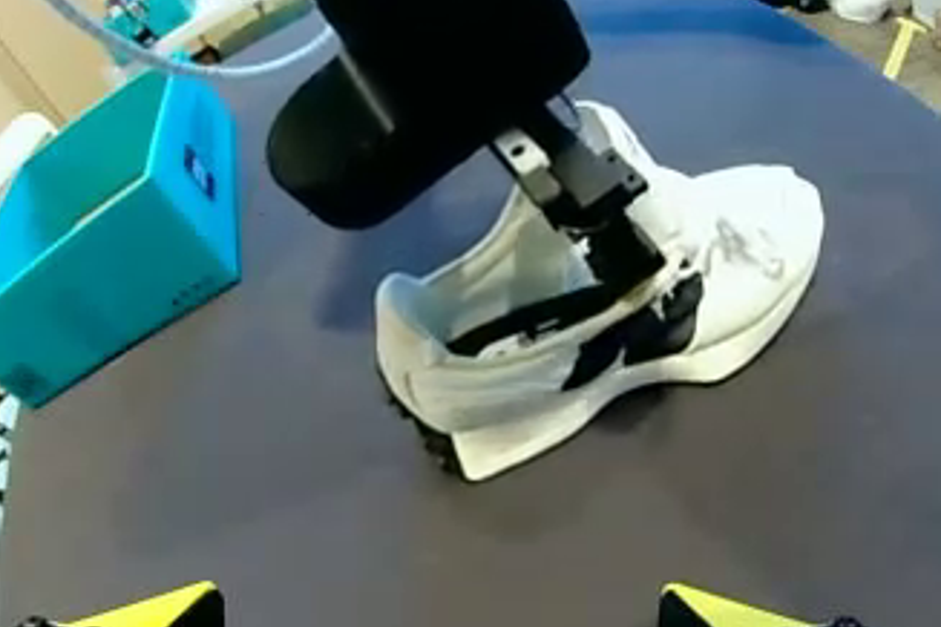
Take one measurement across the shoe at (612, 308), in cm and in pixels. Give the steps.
Actual size ≈ 14.0 cm
Endpoints: (509, 194), (677, 380)
Size in the image = sqrt((677 - 509)^2 + (380 - 194)^2) = 251 px
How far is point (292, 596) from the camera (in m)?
0.348
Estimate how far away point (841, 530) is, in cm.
25.9
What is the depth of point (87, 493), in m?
0.462
